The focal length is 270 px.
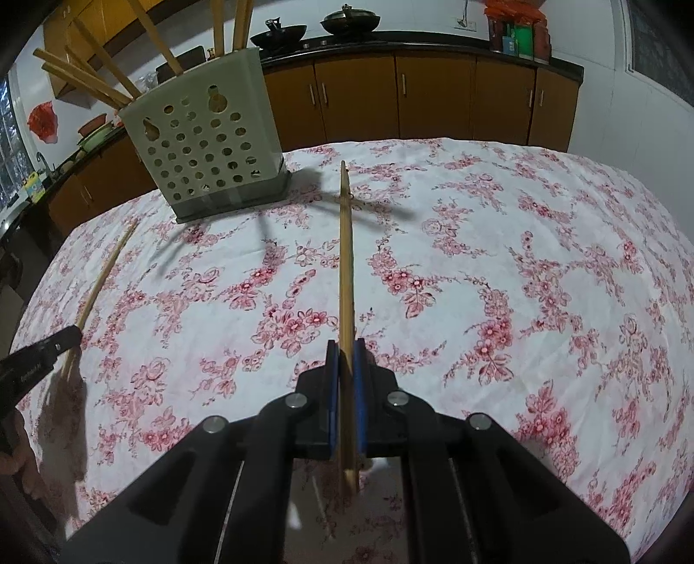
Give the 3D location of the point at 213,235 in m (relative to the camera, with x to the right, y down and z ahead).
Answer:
(-0.119, -0.043, 0.218)

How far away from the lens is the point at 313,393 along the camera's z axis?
0.081 m

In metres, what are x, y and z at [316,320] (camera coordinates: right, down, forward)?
(-0.016, 0.021, 0.149)

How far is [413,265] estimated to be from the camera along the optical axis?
0.548 feet

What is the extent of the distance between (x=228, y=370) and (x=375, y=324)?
3.40 inches

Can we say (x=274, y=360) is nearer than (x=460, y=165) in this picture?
Yes

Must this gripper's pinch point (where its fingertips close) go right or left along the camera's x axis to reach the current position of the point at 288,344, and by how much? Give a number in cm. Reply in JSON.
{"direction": "left", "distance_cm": 3.2}

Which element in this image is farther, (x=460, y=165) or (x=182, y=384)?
(x=460, y=165)

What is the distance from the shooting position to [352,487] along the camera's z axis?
0.088m

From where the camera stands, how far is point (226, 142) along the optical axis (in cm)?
18.6

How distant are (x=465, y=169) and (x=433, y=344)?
208 millimetres

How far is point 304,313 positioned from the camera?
15.3 centimetres

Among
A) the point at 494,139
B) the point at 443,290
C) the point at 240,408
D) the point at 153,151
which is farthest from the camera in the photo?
the point at 494,139

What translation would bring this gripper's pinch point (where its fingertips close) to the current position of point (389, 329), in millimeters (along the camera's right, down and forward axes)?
(23, -12, 11)

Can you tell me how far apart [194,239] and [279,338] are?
14.9 cm

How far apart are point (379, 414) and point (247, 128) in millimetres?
216

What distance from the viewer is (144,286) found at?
7.45 inches

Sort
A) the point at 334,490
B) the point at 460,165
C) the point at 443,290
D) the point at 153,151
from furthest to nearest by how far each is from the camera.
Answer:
the point at 460,165, the point at 153,151, the point at 443,290, the point at 334,490

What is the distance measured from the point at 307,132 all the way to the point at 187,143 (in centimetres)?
122.0

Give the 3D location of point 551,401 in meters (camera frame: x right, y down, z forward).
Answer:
(0.106, 0.061, 0.096)

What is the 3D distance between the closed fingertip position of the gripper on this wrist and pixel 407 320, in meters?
0.038

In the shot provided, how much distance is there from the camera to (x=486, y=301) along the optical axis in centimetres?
14.2

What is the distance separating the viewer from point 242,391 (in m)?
0.125

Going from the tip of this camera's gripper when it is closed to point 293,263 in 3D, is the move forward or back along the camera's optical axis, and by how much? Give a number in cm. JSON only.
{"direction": "forward", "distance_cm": 5.2}

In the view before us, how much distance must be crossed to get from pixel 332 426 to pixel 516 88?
1647mm

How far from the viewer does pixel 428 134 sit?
1.206 meters

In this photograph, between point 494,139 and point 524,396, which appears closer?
point 524,396
